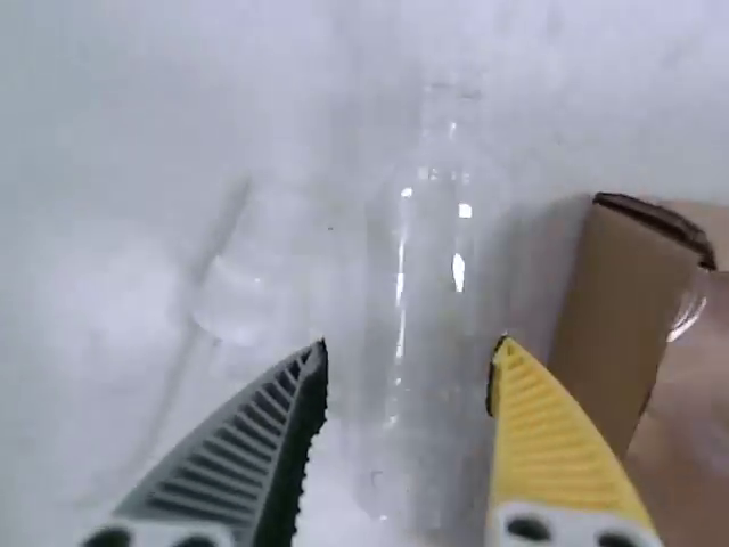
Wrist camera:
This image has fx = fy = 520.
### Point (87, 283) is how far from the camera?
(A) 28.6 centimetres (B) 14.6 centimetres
B

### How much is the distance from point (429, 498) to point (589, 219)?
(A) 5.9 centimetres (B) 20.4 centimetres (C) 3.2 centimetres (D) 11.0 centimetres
D

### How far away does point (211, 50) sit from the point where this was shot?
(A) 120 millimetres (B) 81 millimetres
A

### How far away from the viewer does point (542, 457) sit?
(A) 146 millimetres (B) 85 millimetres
B

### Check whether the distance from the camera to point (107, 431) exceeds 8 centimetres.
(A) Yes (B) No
A

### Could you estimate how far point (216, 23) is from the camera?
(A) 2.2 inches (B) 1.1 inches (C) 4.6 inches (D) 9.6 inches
C

